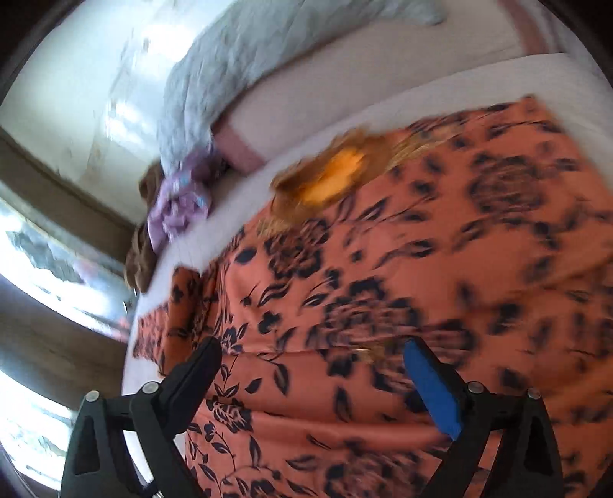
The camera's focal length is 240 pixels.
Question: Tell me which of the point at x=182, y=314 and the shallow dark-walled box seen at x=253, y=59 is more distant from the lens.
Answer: Not found

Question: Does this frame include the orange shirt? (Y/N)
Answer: Y

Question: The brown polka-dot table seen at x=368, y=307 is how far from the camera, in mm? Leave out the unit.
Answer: Not in frame

